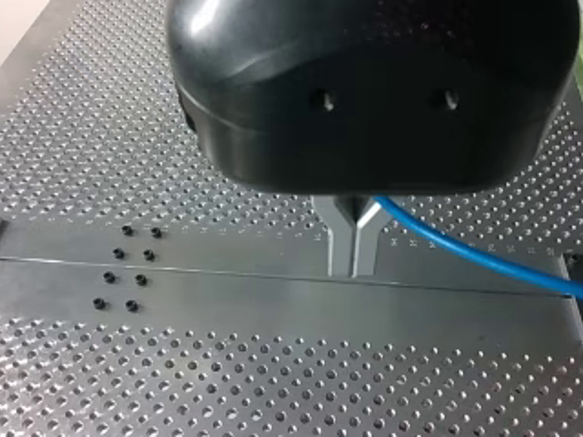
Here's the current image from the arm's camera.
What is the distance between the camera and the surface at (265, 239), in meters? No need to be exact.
0.57 meters
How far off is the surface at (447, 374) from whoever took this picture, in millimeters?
471 millimeters
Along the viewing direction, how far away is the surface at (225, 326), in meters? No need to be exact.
0.50 meters
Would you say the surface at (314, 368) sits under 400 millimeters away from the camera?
no
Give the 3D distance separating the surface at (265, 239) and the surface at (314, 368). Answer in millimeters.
155 millimeters
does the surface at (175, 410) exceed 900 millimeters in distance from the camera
no
